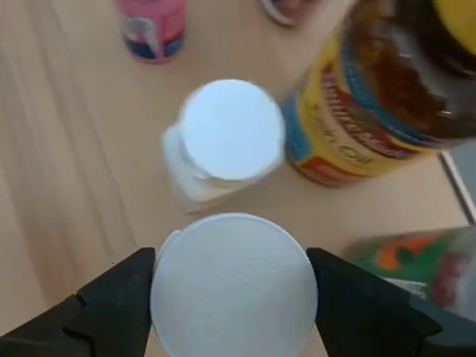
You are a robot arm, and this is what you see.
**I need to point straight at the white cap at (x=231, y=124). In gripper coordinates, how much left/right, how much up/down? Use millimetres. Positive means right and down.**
1, -34

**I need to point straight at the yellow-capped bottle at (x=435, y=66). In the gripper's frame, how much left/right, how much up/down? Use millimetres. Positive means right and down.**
64, -55

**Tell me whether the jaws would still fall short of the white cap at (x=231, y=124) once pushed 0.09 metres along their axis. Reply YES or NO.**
NO.

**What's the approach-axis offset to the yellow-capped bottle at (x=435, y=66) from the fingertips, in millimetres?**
26

